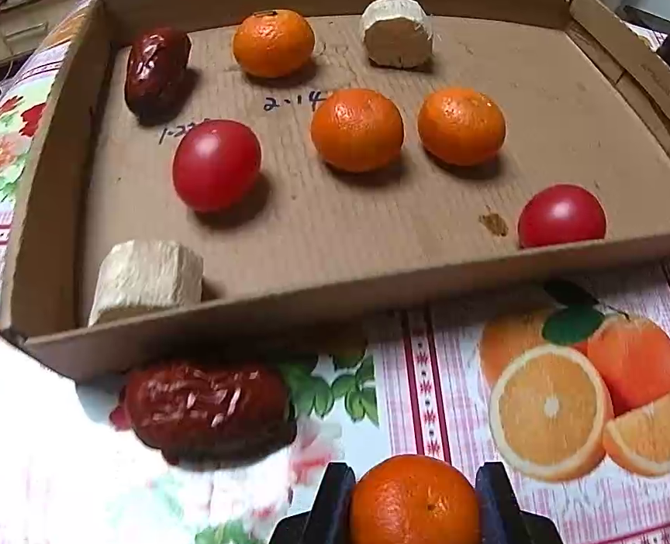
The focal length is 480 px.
Compared with the orange mandarin at 414,521, is the cardboard tray at 360,303 farther from the camera? yes
What depth does the camera see the spot at 44,370 at (centimeters)? Digits only. 13.5
From the camera, how far is the spot at 404,54 (centimeters)? Digits only. 21.3
Relative to the camera, is the spot at 602,222 farther off than the spot at 578,159? no
How far is the spot at 402,519 from me, looking through this camera (centimeters)? Digits only. 9.3
